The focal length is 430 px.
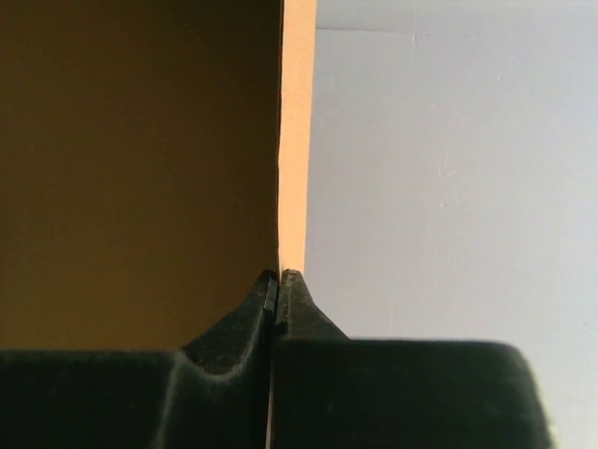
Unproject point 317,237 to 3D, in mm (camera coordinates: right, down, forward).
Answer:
(26, 18, 590)

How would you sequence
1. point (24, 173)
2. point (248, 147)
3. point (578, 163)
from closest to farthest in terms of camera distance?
point (248, 147), point (24, 173), point (578, 163)

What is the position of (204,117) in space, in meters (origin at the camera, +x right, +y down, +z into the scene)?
(-0.038, -0.043, 0.172)

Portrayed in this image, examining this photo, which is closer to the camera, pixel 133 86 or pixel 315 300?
pixel 133 86

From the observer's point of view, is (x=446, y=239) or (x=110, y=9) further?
(x=446, y=239)

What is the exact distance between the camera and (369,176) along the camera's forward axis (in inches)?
22.11

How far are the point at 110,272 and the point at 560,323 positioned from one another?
1.892ft

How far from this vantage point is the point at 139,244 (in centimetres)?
18.8

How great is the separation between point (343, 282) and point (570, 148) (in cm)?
32.9

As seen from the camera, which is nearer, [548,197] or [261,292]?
[261,292]

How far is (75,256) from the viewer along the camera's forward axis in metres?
0.197

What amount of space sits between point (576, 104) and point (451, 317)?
1.007ft

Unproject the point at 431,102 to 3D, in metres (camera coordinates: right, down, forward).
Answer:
(0.164, -0.151, 0.529)

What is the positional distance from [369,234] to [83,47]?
0.449 meters

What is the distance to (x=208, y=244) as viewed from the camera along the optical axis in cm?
18.1

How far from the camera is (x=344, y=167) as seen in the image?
564 mm

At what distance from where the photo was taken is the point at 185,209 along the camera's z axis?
0.181 m

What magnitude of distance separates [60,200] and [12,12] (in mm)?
84

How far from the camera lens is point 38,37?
0.602ft

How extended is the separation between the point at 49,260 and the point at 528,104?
0.526 meters

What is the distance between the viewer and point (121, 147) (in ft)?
0.599

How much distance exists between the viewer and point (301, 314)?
0.097 metres

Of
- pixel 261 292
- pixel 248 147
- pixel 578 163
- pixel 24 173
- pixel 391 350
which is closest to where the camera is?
pixel 391 350
